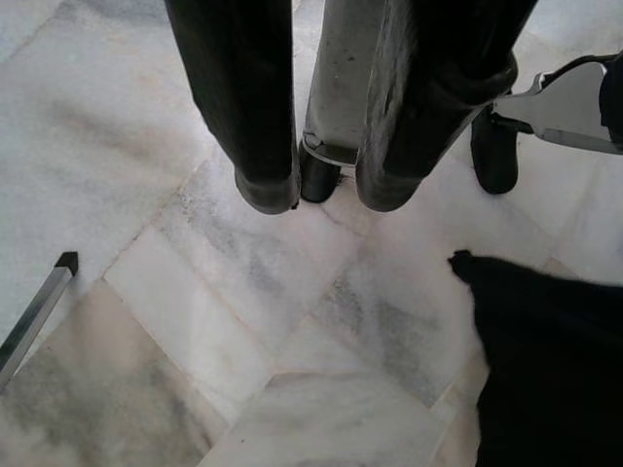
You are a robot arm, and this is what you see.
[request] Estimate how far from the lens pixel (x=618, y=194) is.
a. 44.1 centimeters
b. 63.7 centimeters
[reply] b.
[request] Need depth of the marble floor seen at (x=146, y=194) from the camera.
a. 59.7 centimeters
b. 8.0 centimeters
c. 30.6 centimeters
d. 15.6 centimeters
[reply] a.
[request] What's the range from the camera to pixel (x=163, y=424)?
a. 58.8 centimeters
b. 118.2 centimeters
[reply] a.
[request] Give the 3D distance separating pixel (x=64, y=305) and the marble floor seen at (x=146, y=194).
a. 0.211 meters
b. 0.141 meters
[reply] a.
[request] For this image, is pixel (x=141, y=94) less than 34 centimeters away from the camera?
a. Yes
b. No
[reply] b.
